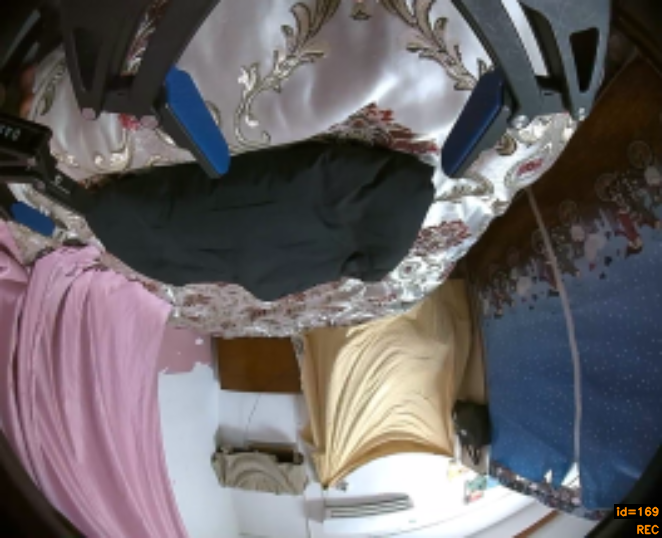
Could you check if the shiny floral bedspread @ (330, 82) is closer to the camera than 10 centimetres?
no
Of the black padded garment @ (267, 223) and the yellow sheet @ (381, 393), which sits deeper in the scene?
the yellow sheet
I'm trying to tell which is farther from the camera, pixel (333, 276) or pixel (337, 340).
pixel (337, 340)
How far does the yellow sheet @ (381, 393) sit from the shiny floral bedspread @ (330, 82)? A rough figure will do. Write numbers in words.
one hundred seventy-five centimetres
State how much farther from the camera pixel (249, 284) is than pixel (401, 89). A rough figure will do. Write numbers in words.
twenty-three centimetres
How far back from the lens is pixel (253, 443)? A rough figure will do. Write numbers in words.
one hundred sixty centimetres
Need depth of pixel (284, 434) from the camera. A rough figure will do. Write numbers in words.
one hundred sixty-six centimetres
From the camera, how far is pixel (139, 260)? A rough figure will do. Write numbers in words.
thirty-six centimetres
